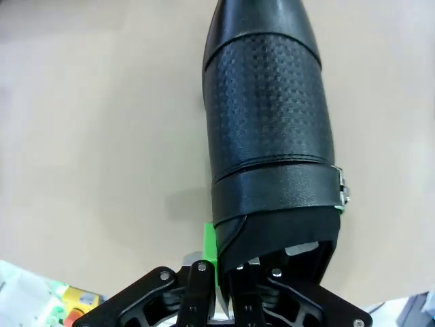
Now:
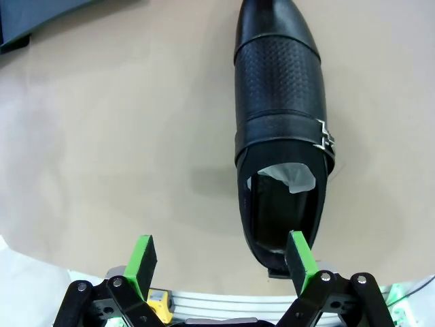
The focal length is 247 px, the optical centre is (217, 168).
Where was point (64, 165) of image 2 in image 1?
[6, 136]
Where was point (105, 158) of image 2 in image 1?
[48, 133]
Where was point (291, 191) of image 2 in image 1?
moved
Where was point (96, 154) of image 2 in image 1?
[40, 128]
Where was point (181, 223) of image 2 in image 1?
[121, 219]
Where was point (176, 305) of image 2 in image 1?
hidden
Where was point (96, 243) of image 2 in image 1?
[27, 231]
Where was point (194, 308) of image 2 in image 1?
hidden
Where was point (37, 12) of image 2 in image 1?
out of view
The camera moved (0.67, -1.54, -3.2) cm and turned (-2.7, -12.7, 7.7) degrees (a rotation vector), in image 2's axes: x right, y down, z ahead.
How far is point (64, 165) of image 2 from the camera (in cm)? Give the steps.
Same point in image 1: (6, 136)
Lens distortion: too large to triangulate
Estimated depth ≈ 31.3 cm
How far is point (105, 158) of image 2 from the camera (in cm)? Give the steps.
Same point in image 1: (48, 133)
Lens distortion: too large to triangulate
Estimated depth ≈ 29.7 cm
